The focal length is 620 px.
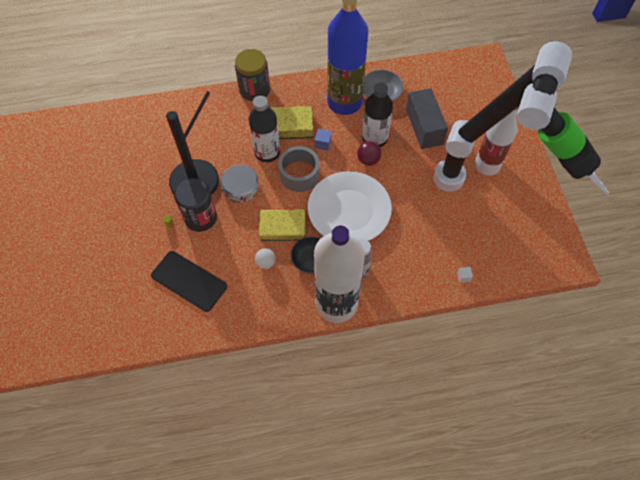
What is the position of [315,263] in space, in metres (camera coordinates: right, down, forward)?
(-0.008, 0.041, 1.079)

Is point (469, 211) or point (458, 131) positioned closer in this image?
point (458, 131)

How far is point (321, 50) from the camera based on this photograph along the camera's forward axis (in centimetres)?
267.2

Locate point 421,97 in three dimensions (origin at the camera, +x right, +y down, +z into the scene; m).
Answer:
(0.237, -0.333, 1.444)

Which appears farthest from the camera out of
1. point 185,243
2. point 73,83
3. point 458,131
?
point 73,83

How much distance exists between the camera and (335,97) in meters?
1.457

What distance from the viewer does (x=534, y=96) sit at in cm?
101.4

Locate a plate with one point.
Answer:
(350, 205)

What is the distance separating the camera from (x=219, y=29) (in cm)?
273.1

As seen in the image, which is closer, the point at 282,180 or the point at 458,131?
the point at 458,131

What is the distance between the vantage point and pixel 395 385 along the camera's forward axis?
6.595ft

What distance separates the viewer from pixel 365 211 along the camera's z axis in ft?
4.518

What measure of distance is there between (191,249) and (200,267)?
54 millimetres

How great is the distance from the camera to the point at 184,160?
4.337 ft

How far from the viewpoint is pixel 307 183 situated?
54.38 inches

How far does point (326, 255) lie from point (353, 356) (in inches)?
42.52

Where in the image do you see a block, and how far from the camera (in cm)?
(323, 139), 143.2 cm

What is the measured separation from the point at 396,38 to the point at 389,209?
1578 mm

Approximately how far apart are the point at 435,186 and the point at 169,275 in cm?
62.3
